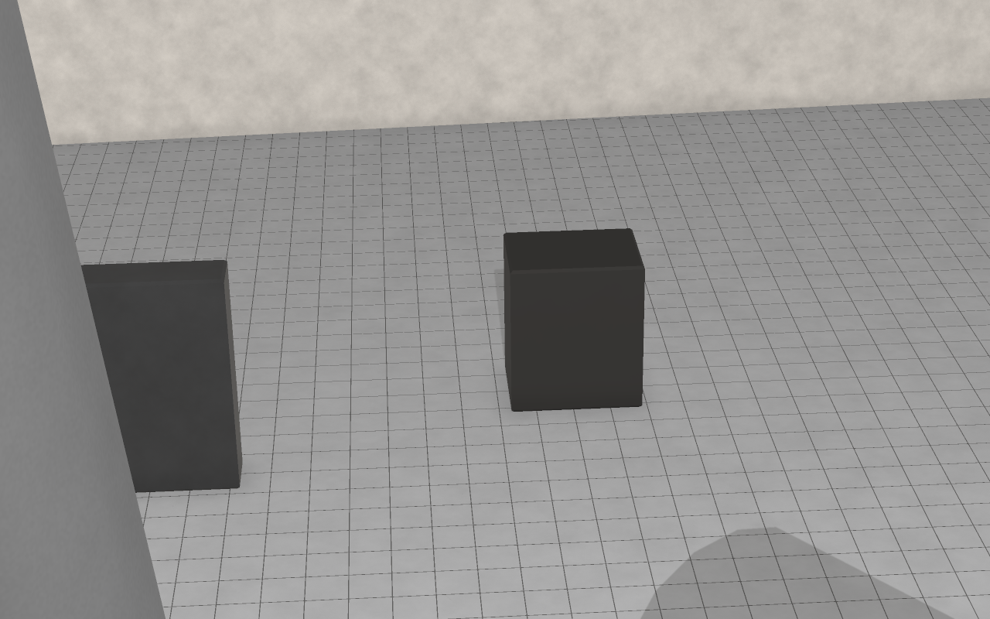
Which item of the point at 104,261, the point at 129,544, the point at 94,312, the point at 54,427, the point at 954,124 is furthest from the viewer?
the point at 954,124

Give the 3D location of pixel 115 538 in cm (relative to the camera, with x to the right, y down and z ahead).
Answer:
(-5.2, 3.1, 27.2)

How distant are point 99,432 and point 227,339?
92.94 inches

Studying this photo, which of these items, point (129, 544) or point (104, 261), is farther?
point (104, 261)

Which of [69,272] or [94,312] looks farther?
[94,312]

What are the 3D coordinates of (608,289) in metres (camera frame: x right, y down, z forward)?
(0.162, -0.028, 2.825)

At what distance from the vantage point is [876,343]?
121.77 inches

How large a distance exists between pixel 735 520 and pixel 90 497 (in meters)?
2.395

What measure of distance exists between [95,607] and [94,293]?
7.711ft

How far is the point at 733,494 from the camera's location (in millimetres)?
2678

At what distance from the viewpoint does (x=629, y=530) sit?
2597 mm

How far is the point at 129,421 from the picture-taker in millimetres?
2652

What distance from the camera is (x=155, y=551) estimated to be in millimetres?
2565

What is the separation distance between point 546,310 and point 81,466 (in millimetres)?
2575

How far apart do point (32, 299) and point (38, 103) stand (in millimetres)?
26

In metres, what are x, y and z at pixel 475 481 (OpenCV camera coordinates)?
(-0.027, 0.236, 2.718)

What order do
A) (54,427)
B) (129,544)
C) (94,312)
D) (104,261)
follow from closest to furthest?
(54,427)
(129,544)
(94,312)
(104,261)

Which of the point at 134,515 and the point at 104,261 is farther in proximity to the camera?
the point at 104,261

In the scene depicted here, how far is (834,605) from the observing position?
2.430 meters

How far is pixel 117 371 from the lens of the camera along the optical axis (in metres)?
2.620

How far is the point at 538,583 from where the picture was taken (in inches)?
97.82

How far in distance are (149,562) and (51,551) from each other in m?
0.033

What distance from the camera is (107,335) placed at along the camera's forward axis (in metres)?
2.597
